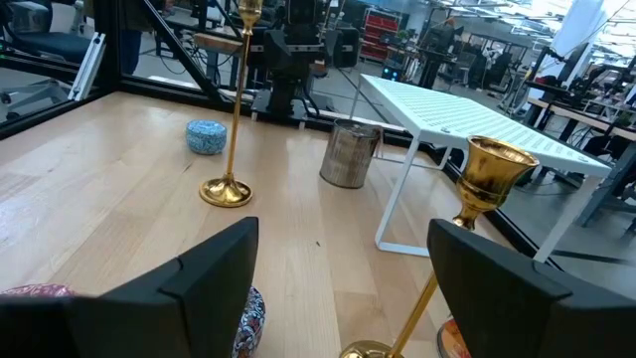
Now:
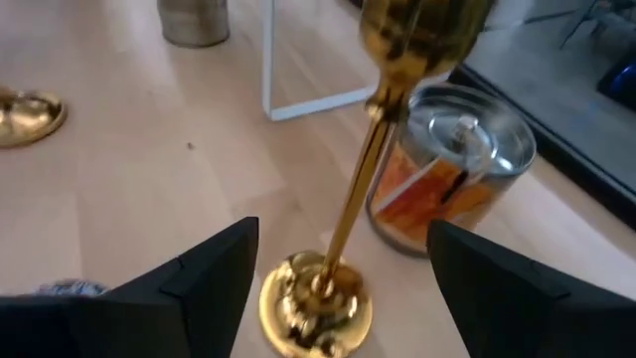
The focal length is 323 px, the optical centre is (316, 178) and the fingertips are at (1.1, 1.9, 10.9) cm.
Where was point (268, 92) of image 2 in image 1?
[382, 230]
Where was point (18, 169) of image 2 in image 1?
[216, 218]
